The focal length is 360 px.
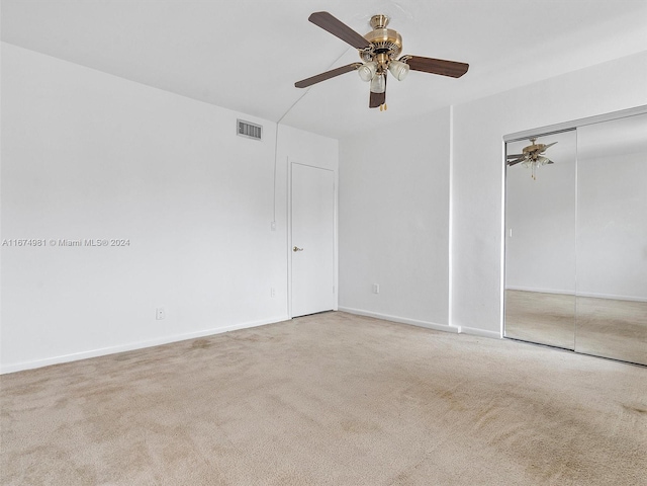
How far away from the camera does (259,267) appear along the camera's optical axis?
458cm

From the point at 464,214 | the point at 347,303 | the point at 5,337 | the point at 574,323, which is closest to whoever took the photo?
the point at 5,337

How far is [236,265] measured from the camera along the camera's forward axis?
4344mm

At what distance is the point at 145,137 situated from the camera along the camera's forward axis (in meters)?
3.61

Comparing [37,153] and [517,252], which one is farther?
[517,252]

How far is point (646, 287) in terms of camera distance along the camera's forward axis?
3.11 metres

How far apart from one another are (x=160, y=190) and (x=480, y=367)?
11.5 ft

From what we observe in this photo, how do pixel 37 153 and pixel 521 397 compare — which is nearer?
pixel 521 397

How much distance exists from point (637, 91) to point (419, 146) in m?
2.08

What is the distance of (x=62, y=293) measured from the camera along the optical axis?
3119 millimetres

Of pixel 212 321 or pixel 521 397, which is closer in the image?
pixel 521 397

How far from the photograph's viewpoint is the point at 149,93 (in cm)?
364

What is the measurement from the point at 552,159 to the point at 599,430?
262 cm

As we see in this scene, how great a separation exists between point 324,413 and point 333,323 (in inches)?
96.8

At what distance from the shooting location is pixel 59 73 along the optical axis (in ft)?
10.2

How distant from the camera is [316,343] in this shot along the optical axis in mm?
3738

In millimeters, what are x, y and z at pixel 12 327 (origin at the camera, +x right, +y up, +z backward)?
(-2535, -688, -2898)

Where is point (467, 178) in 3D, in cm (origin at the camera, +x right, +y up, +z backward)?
(166, 74, -409)

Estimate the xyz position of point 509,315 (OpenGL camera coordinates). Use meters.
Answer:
(2.01, -0.78, -3.84)

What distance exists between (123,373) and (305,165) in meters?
3.38

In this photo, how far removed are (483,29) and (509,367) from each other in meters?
2.69

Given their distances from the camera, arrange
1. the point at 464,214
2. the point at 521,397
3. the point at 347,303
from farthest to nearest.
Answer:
the point at 347,303 > the point at 464,214 > the point at 521,397

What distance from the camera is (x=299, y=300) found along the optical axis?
504 centimetres
